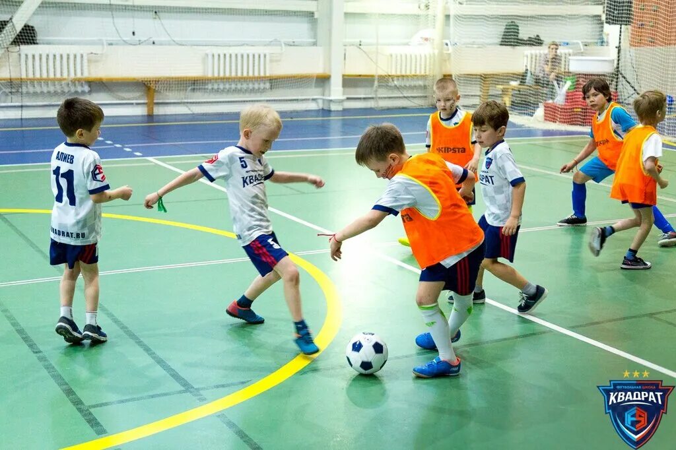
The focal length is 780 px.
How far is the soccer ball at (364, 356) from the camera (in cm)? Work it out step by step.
Edge pixels: (345, 353), (388, 353)
Physical size ≈ 25.8 cm
Size in pixels = 388 − 345 = 43 px
Depth = focal length × physical size ÷ size in pixels = 780 × 25.8 ÷ 43 = 468.0 cm
